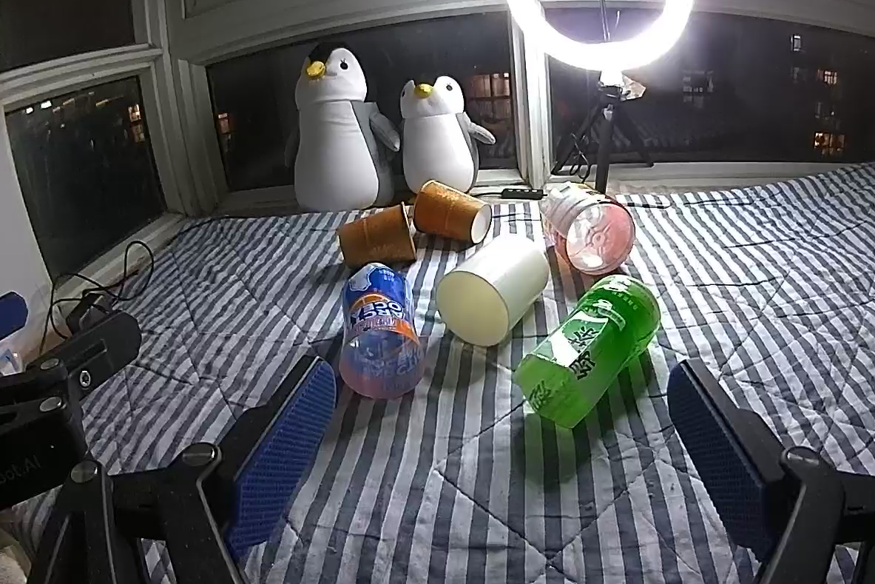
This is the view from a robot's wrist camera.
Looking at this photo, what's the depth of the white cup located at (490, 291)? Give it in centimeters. 37.3 cm
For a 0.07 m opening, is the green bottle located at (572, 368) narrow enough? Yes
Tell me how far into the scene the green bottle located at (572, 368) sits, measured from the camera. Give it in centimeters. 28.3 cm
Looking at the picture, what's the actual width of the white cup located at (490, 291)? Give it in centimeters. 7.0 cm
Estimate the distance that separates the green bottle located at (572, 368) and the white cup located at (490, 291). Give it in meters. 0.113 m
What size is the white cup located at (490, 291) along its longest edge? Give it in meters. 0.114 m
